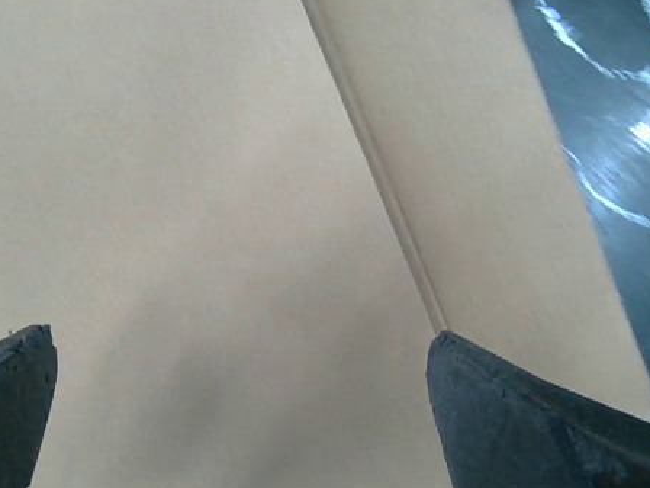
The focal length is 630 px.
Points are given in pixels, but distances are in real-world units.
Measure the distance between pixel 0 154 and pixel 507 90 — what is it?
177 mm

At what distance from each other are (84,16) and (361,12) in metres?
0.103

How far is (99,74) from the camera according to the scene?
0.184 meters

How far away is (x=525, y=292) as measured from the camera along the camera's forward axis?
9.72 inches

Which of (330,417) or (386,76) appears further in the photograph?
(386,76)

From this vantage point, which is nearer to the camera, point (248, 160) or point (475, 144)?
point (248, 160)

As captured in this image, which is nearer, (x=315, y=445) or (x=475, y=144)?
(x=315, y=445)

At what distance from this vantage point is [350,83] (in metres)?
0.241

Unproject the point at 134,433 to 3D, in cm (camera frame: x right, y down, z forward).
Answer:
(-6.3, 6.3, 19.9)

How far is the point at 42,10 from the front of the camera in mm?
183

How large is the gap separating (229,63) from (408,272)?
0.260ft

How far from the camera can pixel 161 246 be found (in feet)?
0.623

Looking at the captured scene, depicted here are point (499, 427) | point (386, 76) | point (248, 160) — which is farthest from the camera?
point (386, 76)

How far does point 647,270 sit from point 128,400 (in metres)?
0.191

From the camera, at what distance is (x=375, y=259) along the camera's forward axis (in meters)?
0.185

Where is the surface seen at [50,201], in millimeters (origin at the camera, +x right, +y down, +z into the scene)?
(-87, -14, 191)

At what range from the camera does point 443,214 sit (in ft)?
0.804

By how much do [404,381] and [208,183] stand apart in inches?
3.27

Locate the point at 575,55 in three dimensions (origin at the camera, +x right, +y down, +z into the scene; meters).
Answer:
(0.087, -0.066, 0.234)

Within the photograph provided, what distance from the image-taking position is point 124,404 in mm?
198

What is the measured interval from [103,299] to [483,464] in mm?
128

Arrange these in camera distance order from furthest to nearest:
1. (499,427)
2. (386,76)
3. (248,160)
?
1. (386,76)
2. (248,160)
3. (499,427)

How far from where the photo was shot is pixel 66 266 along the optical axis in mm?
193
